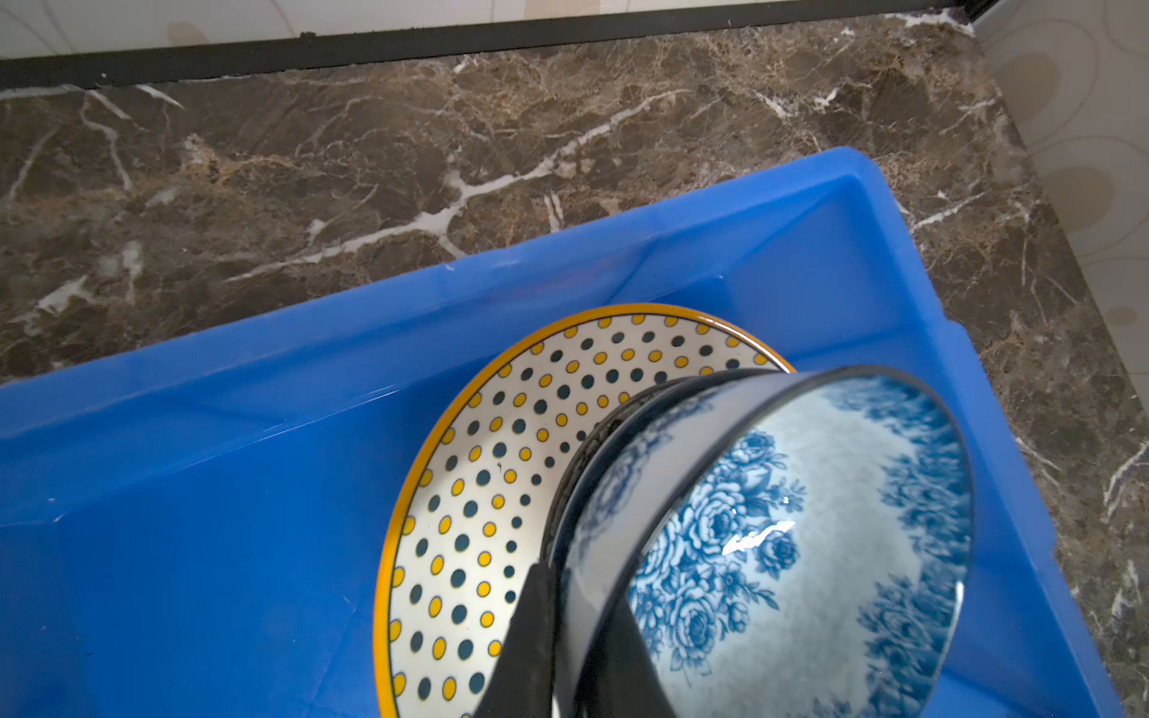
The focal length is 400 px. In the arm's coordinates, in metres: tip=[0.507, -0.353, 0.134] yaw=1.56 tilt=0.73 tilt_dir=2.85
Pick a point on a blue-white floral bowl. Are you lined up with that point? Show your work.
Blue-white floral bowl: at (775, 525)
Where the gripper would land if lowered vertically: (519, 535)
Gap right in the picture ≈ 0.073 m
Gap up in the picture ≈ 0.009 m
Picture right, in the arm's axes = (cos(yaw), sin(yaw)) = (cos(1.56), sin(1.56)) = (0.011, 1.000)
Picture up, in the arm's axes = (-sin(yaw), cos(yaw)) = (-1.000, 0.011)
Move = gap right · picture right + gap up · picture up = 0.073 · (0.011, 1.000) + 0.009 · (-1.000, 0.011) = (-0.008, 0.073) m
Target = tip + move = (0.507, -0.353) + (-0.008, 0.073) = (0.499, -0.280) m
Length of the move = √((-0.008)² + 0.073²) = 0.073 m
Lined up (within 0.02 m)? 0.073 ≥ 0.02, so no
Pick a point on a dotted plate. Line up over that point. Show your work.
Dotted plate: at (468, 519)
Where the gripper would land if lowered vertically: (519, 535)
Gap right in the picture ≈ -0.021 m
Gap up in the picture ≈ 0.007 m
Picture right, in the arm's axes = (cos(yaw), sin(yaw)) = (cos(1.56), sin(1.56)) = (0.011, 1.000)
Picture up, in the arm's axes = (-sin(yaw), cos(yaw)) = (-1.000, 0.011)
Move = gap right · picture right + gap up · picture up = -0.021 · (0.011, 1.000) + 0.007 · (-1.000, 0.011) = (-0.007, -0.021) m
Target = tip + move = (0.507, -0.353) + (-0.007, -0.021) = (0.500, -0.374) m
Length of the move = √((-0.007)² + (-0.021)²) = 0.022 m
Lined up before moving (within 0.02 m)? 0.022 ≥ 0.02, so no
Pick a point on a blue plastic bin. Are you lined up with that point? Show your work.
Blue plastic bin: at (205, 462)
Where the gripper would land if lowered vertically: (519, 535)
Gap right in the picture ≈ -0.131 m
Gap up in the picture ≈ 0.029 m
Picture right, in the arm's axes = (cos(yaw), sin(yaw)) = (cos(1.56), sin(1.56)) = (0.011, 1.000)
Picture up, in the arm's axes = (-sin(yaw), cos(yaw)) = (-1.000, 0.011)
Move = gap right · picture right + gap up · picture up = -0.131 · (0.011, 1.000) + 0.029 · (-1.000, 0.011) = (-0.030, -0.131) m
Target = tip + move = (0.507, -0.353) + (-0.030, -0.131) = (0.477, -0.484) m
Length of the move = √((-0.030)² + (-0.131)²) = 0.134 m
Lined up (within 0.02 m)? 0.134 ≥ 0.02, so no
